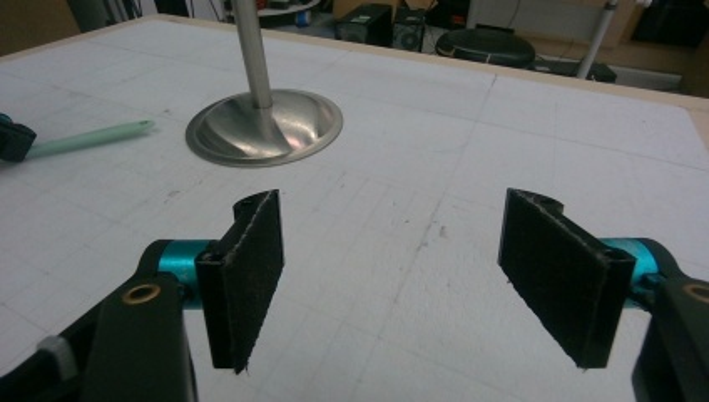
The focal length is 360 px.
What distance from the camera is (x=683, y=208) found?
0.849ft

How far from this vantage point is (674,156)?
1.012 feet

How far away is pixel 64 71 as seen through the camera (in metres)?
0.458

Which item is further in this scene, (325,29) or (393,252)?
(325,29)

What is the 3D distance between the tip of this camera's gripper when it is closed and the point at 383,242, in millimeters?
125

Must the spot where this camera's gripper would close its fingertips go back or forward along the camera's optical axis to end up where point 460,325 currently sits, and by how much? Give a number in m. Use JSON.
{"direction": "forward", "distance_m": 0.078}

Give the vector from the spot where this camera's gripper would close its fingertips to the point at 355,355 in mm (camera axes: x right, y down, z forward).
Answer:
(-8, 68, 66)

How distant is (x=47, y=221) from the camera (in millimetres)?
250

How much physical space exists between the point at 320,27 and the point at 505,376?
9.861 ft

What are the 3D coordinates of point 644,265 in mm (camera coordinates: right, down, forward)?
(57, 13, 71)

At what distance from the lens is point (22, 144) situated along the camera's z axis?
0.967 feet

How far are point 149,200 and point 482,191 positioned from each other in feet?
0.817

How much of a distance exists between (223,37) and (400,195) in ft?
1.483

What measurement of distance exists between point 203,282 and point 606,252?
0.076m

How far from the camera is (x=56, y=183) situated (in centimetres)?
28.4

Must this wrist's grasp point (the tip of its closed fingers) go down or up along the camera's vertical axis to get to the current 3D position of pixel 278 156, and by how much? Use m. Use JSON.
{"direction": "up", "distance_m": 0.046}

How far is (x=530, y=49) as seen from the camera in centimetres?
111.6

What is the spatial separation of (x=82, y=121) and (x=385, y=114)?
0.995ft

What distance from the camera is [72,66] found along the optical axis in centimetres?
47.1

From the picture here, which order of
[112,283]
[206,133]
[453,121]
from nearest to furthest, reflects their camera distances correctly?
[112,283]
[206,133]
[453,121]

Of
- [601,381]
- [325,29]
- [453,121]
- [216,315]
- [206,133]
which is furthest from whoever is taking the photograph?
[325,29]

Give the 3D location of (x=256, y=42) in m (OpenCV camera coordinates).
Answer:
(-0.080, -0.131, 0.298)

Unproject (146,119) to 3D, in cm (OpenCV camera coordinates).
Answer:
(-20.8, -8.2, 36.2)

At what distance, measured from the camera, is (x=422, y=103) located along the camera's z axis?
387 millimetres

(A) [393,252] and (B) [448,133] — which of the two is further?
(B) [448,133]

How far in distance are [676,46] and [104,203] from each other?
8.851 ft

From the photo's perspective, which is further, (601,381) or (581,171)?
(581,171)
